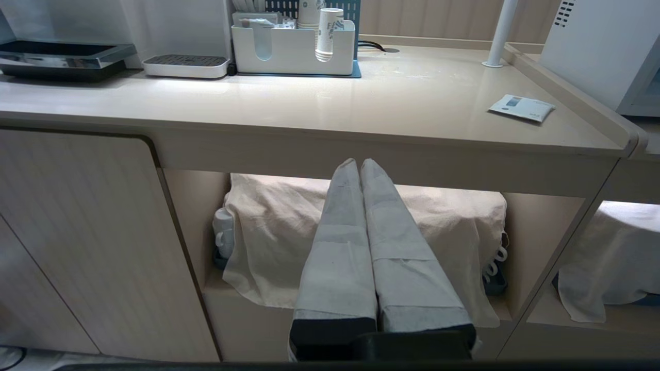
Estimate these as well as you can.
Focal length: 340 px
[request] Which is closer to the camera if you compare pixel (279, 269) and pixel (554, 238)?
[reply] pixel (554, 238)
